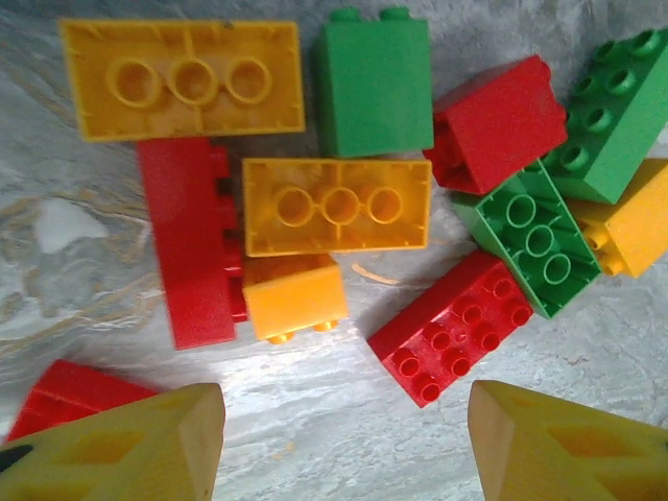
Nudge the green brick near (534, 242) a little rightward in the picture: are the small orange brick near (294, 297) and the green brick near (534, 242) then closer together or further apart?
further apart

Tapping the small orange brick near (294, 297) on its right side as the camera sees it: will that move the small orange brick near (294, 297) away from the green brick near (534, 242)?
yes

Reading the image from its top edge downward, does the red two-by-four brick near (448, 329) come before the green brick near (534, 242)?
no

